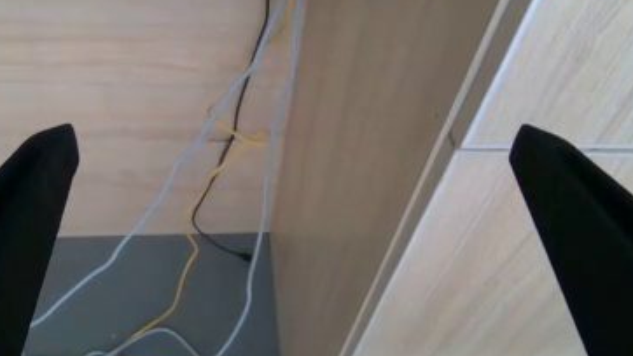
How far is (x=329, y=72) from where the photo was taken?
2.252ft

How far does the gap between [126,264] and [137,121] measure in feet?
1.113

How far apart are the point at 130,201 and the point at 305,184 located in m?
0.467

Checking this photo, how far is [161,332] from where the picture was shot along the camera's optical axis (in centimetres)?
108.5

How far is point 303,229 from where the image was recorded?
860 millimetres

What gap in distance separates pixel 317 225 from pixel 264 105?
0.935 feet

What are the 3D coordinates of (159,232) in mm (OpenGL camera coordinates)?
(-340, -119, -1206)

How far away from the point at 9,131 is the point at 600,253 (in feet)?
3.378

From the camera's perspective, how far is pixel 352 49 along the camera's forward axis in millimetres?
597

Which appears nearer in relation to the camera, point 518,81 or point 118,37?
point 518,81

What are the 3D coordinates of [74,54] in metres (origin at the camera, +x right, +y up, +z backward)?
(-0.378, 0.191, -0.849)

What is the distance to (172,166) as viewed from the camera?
1.067 metres

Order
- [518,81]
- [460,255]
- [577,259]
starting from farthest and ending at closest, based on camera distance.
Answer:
[460,255]
[518,81]
[577,259]

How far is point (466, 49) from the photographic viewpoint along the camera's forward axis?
0.355 m

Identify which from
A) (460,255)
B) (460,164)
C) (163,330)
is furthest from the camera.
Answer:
(163,330)

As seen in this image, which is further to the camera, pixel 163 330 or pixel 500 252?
pixel 163 330

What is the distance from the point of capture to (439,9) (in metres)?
0.392

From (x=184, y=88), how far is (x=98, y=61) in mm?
143

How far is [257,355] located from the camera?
1095mm

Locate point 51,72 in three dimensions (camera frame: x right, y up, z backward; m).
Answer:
(-0.424, 0.168, -0.868)

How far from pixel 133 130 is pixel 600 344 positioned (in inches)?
37.83

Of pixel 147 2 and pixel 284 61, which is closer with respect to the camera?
pixel 147 2

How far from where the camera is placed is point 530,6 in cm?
30.0
